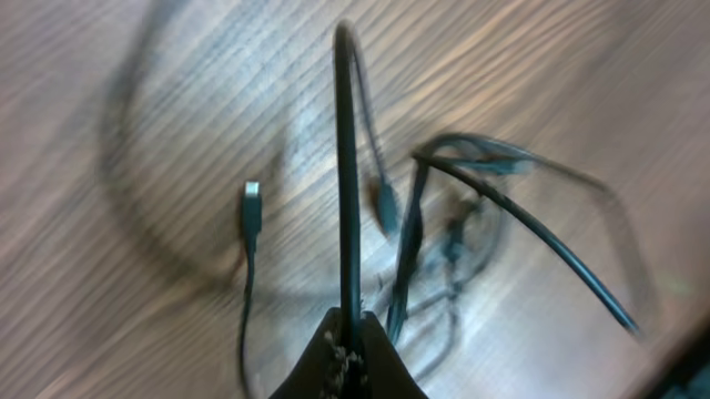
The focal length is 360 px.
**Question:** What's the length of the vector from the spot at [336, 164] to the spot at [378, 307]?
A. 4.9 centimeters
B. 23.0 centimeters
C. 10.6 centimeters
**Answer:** C

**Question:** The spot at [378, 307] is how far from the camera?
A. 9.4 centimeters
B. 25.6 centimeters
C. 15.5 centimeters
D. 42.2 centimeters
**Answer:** B

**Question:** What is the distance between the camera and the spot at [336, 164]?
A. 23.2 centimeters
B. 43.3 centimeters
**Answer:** A

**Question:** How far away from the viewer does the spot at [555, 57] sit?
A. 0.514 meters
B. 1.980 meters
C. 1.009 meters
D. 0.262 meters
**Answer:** D

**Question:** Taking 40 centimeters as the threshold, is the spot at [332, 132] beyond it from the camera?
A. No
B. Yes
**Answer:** A

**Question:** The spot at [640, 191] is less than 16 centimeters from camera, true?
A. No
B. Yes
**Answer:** A

